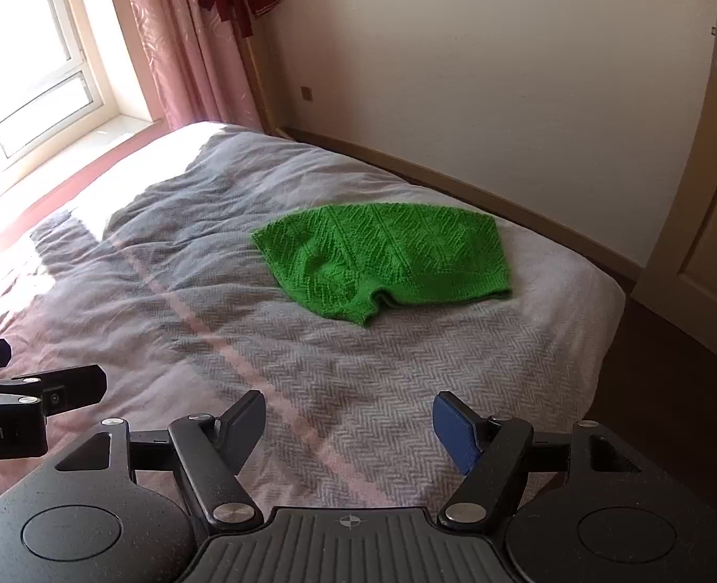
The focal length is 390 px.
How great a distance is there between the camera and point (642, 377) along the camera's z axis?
105.7cm

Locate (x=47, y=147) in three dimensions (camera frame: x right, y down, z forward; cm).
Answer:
(-193.6, -93.2, 177.3)

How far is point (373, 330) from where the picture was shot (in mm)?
627

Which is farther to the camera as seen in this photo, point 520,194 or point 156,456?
point 520,194

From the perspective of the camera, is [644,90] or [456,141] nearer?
[644,90]

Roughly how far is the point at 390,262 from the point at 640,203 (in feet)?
3.701

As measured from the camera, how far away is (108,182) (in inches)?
43.80

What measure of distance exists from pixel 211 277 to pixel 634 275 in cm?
155.5

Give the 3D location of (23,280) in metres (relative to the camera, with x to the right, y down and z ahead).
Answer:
(-0.984, -0.044, 0.847)

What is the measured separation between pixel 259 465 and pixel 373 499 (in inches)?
6.28

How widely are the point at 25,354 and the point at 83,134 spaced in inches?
76.66

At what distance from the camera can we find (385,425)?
0.515m

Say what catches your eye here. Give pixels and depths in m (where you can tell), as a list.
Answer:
- pink curtain [175, 34]: 1.402 m
- window [17, 49]
- grey herringbone bedspread [350, 388]: 0.558 m

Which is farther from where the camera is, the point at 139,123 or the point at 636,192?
the point at 139,123

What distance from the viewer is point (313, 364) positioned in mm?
584

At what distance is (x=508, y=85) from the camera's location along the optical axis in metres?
1.276

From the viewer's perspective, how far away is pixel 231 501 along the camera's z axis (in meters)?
0.059

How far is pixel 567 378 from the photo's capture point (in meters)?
0.567
